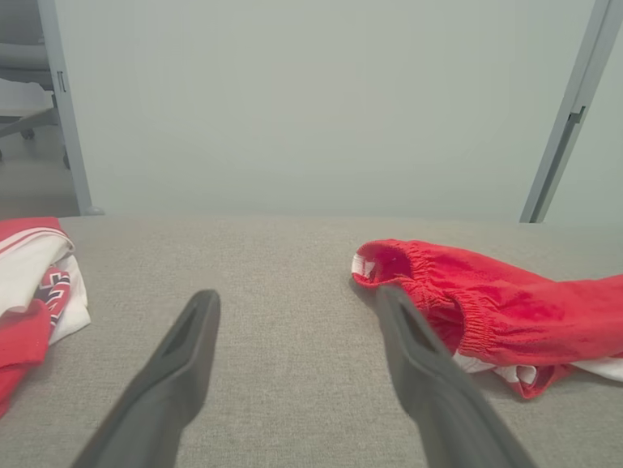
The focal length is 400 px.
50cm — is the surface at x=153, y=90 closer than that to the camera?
nope

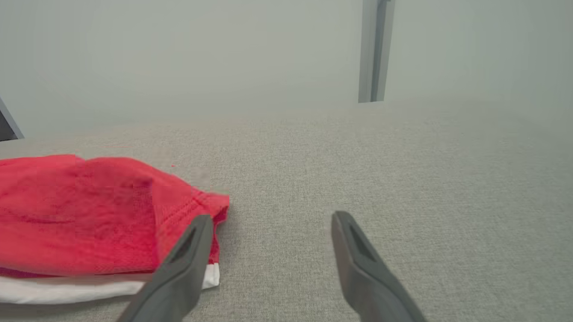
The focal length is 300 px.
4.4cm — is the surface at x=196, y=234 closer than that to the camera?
nope

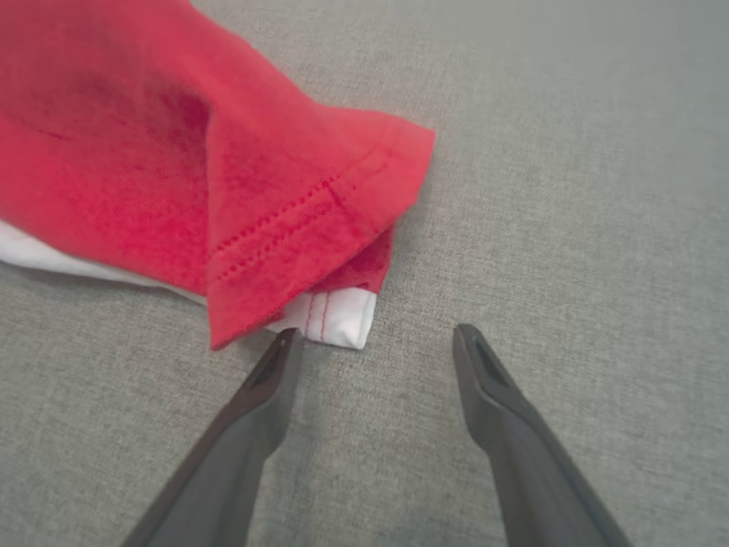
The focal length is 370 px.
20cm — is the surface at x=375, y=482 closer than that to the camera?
yep

